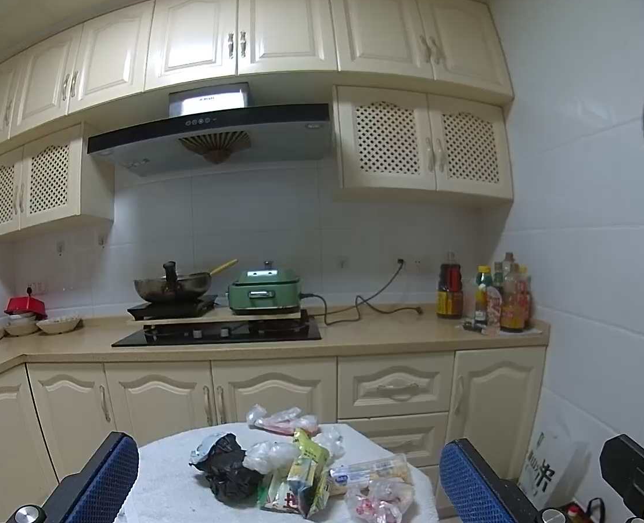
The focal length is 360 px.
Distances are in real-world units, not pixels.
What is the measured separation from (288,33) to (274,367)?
121.2cm

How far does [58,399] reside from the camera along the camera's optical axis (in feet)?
3.35

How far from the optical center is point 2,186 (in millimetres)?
1217

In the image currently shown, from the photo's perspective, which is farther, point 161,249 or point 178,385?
point 161,249

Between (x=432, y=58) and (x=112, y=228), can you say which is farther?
(x=112, y=228)

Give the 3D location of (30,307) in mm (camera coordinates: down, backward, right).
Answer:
(151, -1396, -1449)

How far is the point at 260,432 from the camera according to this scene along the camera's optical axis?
66.7cm

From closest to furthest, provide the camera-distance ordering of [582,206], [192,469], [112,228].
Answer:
[192,469]
[582,206]
[112,228]

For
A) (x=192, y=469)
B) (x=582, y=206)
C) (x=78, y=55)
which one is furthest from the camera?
(x=78, y=55)

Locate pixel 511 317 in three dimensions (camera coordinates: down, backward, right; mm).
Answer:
(171, -1190, 689)

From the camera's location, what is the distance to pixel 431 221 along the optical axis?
1.68 metres

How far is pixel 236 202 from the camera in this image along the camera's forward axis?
1.62 meters

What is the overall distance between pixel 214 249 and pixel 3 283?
121.1 cm

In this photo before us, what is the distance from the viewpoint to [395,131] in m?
1.34

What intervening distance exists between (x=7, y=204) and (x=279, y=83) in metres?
1.32

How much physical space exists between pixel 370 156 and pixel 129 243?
115.0 cm

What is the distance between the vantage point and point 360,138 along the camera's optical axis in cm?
132.9

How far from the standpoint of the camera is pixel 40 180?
1.24 m

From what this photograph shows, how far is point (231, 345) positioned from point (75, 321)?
93.5cm

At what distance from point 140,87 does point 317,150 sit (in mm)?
754

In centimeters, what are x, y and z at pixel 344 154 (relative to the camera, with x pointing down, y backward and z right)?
(-40.4, -132.6, 8.8)

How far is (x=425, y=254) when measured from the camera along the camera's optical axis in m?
1.67
